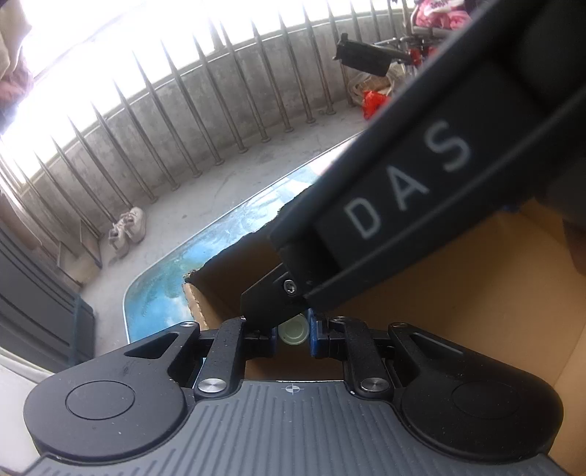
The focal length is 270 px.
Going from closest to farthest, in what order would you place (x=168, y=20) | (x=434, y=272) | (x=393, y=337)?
(x=393, y=337) < (x=434, y=272) < (x=168, y=20)

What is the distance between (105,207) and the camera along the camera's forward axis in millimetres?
1350

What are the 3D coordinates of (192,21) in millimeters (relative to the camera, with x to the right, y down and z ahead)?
(-542, -1141, 1005)

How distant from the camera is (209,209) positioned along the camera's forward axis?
4.110 ft

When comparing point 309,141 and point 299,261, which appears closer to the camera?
point 299,261

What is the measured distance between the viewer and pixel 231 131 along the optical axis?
1506 mm

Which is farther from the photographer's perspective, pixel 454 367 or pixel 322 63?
pixel 322 63

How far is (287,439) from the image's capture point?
1.75 inches

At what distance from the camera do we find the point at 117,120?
113.3 centimetres

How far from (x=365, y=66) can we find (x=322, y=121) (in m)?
0.710

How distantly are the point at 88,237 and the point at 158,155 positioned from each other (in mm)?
624

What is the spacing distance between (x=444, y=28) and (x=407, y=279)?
1145 millimetres

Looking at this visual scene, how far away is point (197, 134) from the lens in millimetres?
1421

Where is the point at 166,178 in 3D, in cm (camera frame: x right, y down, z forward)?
(-76.9, -37.2, 147.4)

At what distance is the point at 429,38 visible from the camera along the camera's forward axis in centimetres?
87.7

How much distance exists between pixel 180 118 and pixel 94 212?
2.518ft

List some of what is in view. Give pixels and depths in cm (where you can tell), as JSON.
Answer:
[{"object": "metal railing", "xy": [223, 107], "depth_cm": 139.1}, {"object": "open cardboard box", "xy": [476, 293]}]

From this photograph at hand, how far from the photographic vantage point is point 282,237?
0.072 metres
